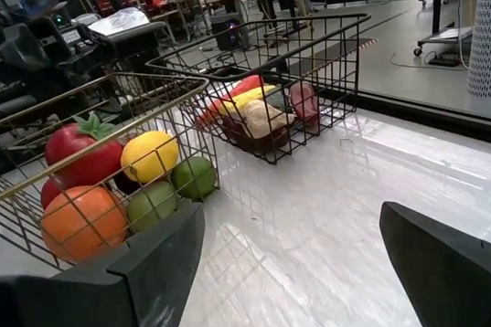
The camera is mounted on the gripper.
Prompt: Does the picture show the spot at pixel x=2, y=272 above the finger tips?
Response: no

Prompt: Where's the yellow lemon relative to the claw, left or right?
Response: left

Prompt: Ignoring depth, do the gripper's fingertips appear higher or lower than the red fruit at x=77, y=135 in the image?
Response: lower

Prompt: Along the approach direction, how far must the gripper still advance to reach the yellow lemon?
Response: about 199 millimetres

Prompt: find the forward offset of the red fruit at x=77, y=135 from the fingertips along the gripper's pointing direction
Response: about 193 millimetres

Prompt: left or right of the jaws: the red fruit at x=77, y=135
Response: left

